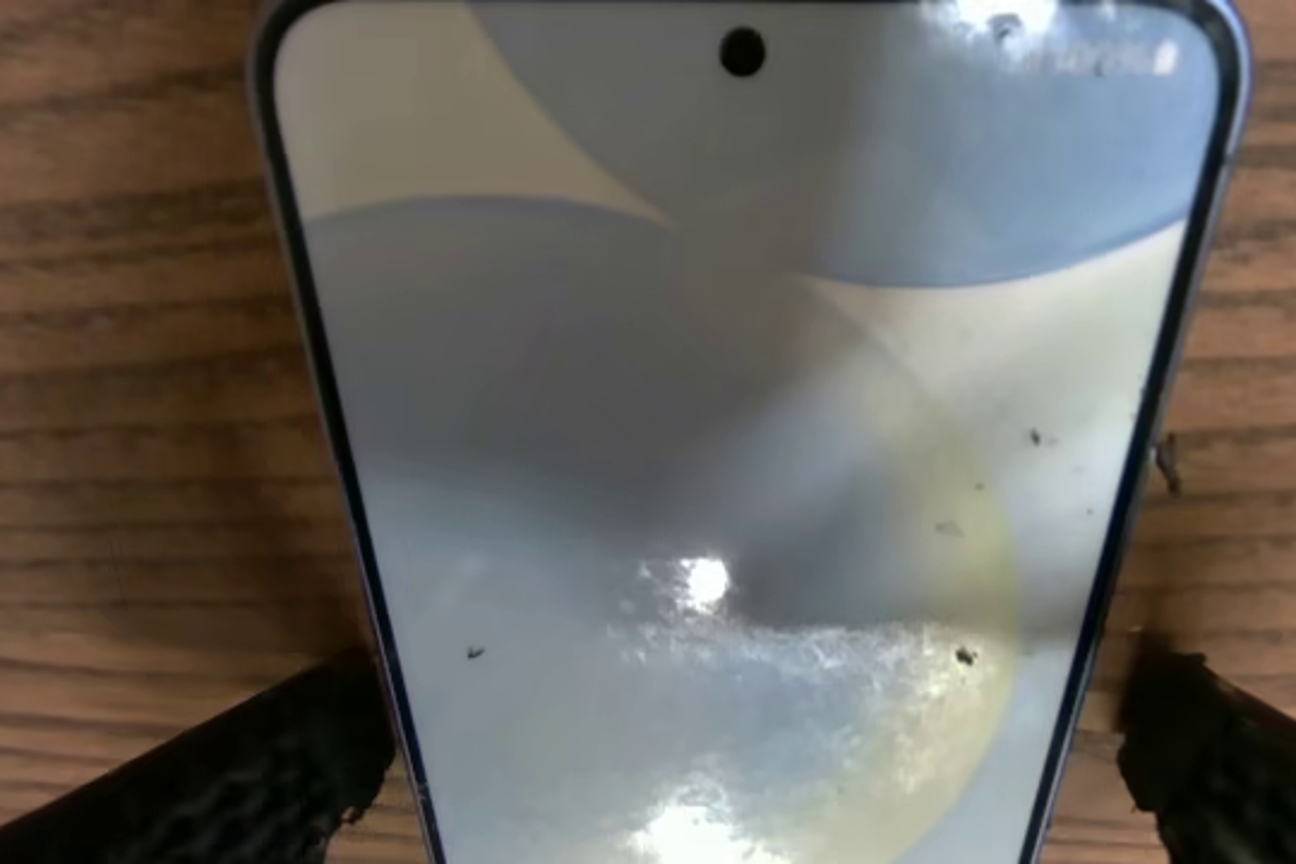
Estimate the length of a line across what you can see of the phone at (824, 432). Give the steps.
Physical size: about 8.0 cm
Edges: (330, 432), (1153, 432)
Size in the image = 1153 - 330 = 823 px
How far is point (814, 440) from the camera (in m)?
0.073
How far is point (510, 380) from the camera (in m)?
0.072
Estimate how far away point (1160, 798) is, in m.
0.089
